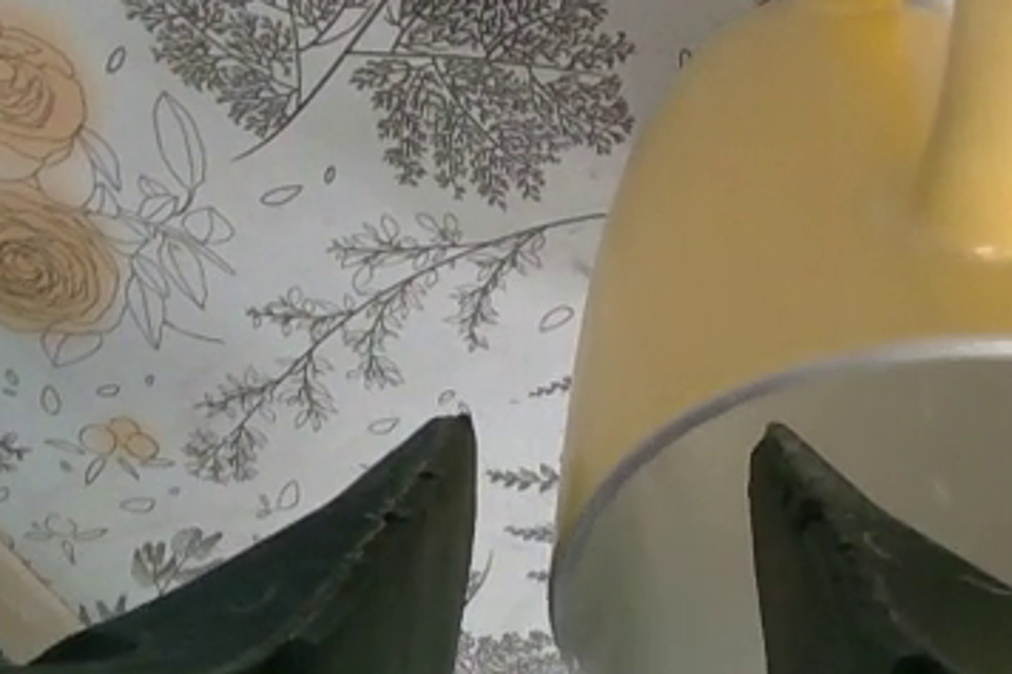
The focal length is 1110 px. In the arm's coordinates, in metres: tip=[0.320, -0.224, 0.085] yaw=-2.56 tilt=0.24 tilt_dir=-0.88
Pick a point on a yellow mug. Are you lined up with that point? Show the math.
Yellow mug: at (874, 245)
Spot straight below the gripper: (606, 435)
Offset right in the image ≈ 0.026 m
Offset up in the image ≈ 0.044 m
Image right, in the arm's axes = (cos(yaw), sin(yaw)) = (cos(-2.56), sin(-2.56)) = (-0.836, -0.549)
Image up, in the arm's axes = (-sin(yaw), cos(yaw)) = (0.549, -0.836)
Move = offset right · image right + offset up · image up = 0.026 · (-0.836, -0.549) + 0.044 · (0.549, -0.836) = (0.002, -0.051) m
Goal = tip + move = (0.320, -0.224) + (0.002, -0.051) = (0.322, -0.275) m
Distance to move = √(0.002² + (-0.051)²) = 0.051 m
Lined up (within 0.02 m)? 0.051 ≥ 0.02, so no
